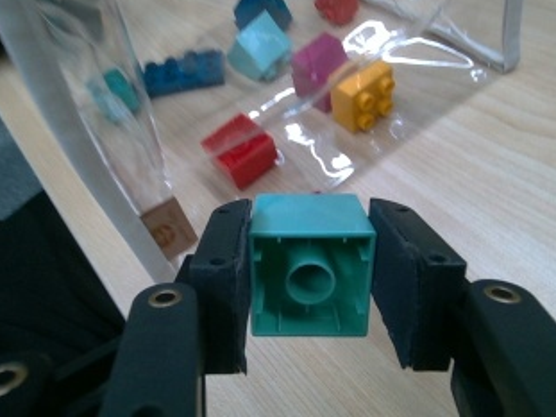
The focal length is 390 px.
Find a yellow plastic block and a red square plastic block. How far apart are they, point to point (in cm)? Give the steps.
Yellow plastic block: pixel (362, 93), depth: about 21.4 cm
Red square plastic block: pixel (244, 161), depth: about 21.8 cm
Difference across the image: about 7.5 cm
Depth difference = 21.8 - 21.4 = 0.4 cm
Total distance = sqrt(difference across the image^2 + depth difference^2) = sqrt(7.5^2 + 0.4^2) = 7.5 cm
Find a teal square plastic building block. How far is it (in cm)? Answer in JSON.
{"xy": [311, 235], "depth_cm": 8.8}
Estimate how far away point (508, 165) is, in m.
0.206
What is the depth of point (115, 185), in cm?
14.7
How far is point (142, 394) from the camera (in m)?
0.049
